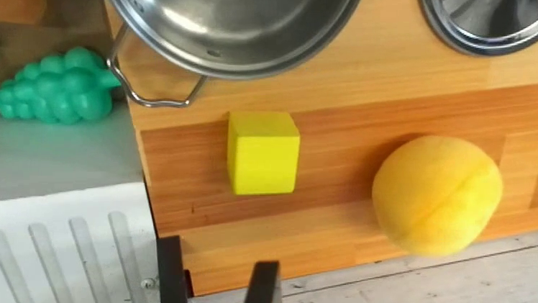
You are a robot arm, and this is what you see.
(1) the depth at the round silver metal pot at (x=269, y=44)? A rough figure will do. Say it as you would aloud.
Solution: two hundred nineteen millimetres
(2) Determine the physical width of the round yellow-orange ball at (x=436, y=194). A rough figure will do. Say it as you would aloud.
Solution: sixty millimetres
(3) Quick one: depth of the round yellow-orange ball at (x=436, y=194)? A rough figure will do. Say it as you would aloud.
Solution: two hundred forty-three millimetres
